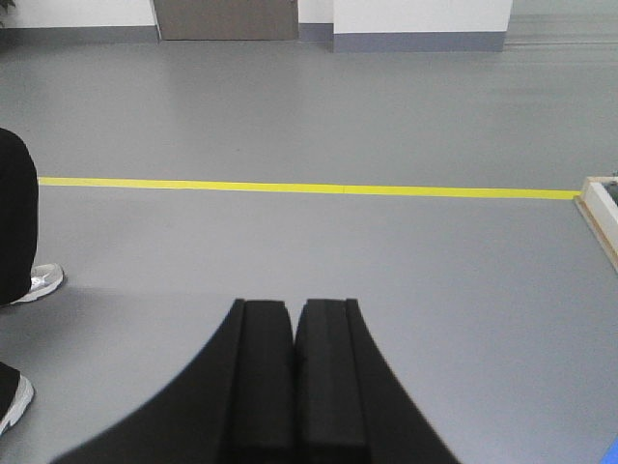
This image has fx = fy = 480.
I'd like the distance from the camera to the spot at pixel (x=520, y=102).
[A] 216 centimetres [B] 36 centimetres [C] 66 centimetres [D] 119 centimetres
[A] 216 centimetres
Ranking the spot at pixel (x=29, y=107) and the spot at pixel (x=59, y=210) by distance from the camera, which comes out farther?
[A] the spot at pixel (x=29, y=107) [B] the spot at pixel (x=59, y=210)
[A] the spot at pixel (x=29, y=107)
nearer the camera? the spot at pixel (x=174, y=178) or the spot at pixel (x=210, y=42)
[A] the spot at pixel (x=210, y=42) [B] the spot at pixel (x=174, y=178)
[B] the spot at pixel (x=174, y=178)
Give me the range from the camera to the spot at pixel (x=314, y=33).
[A] 558 centimetres [B] 300 centimetres [C] 162 centimetres
[B] 300 centimetres
Depth reading at the spot at pixel (x=489, y=93)?
[A] 227 centimetres [B] 105 centimetres
[A] 227 centimetres
Find the real distance, not the image one, between the spot at pixel (x=314, y=33) and the spot at pixel (x=29, y=107).
[A] 61 centimetres [B] 101 centimetres [C] 167 centimetres [D] 37 centimetres
[C] 167 centimetres
Distance, the spot at pixel (x=59, y=210) to the spot at pixel (x=210, y=42)?
[A] 111 centimetres [B] 181 centimetres
[B] 181 centimetres
